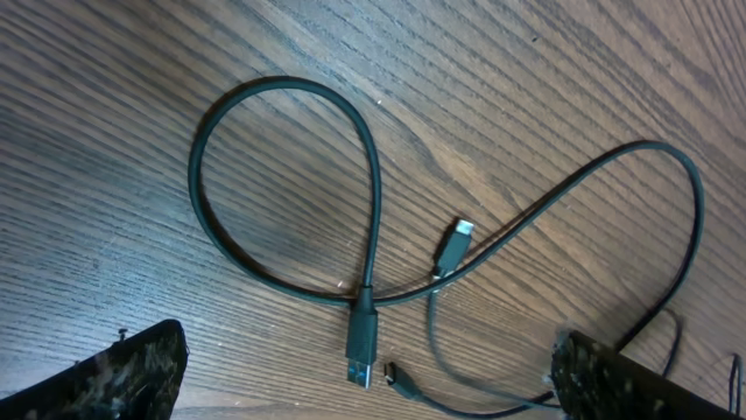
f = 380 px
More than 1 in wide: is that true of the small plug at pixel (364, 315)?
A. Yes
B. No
B

